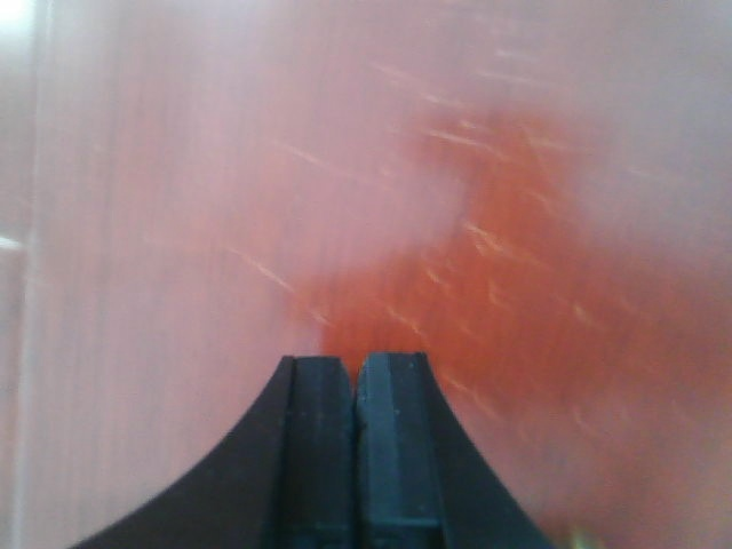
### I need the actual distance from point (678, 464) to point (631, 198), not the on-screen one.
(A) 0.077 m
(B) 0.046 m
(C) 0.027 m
A

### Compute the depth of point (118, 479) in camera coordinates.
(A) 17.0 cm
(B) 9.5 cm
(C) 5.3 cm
A

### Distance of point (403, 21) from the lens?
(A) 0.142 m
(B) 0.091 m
A

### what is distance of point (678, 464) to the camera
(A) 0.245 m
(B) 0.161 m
B

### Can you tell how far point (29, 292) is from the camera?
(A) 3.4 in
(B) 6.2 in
B

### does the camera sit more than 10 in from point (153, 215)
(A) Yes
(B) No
B

